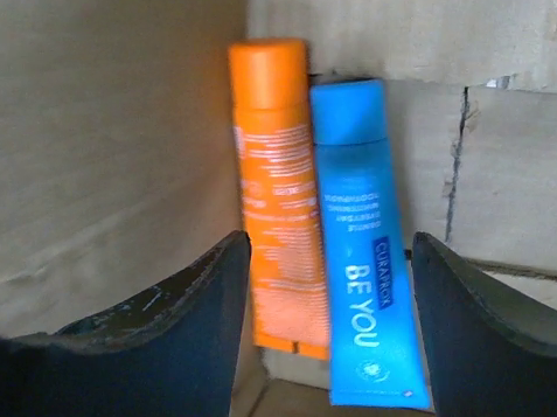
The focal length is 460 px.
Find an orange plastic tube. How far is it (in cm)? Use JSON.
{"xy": [267, 67], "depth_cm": 17.9}
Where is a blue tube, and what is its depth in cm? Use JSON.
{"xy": [378, 291], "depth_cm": 20.5}
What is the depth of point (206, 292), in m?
0.10
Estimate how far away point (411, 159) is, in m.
0.21
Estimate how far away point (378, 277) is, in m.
0.20
